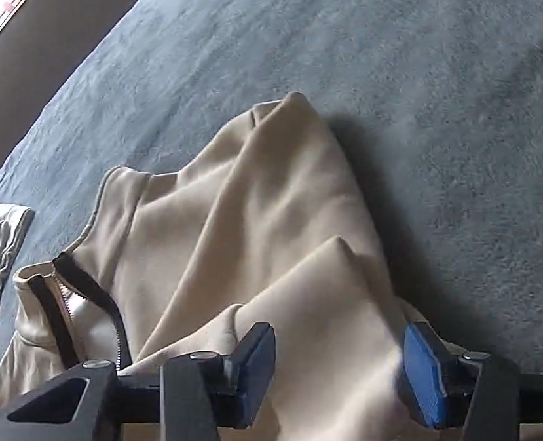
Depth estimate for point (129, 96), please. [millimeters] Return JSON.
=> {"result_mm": 536}
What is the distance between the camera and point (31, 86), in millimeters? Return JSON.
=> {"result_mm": 1353}
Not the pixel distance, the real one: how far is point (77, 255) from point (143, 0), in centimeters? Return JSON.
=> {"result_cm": 56}
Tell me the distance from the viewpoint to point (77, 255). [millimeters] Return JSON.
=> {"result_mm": 368}
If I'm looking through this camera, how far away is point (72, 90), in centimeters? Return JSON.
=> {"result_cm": 73}
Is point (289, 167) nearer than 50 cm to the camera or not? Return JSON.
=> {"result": true}
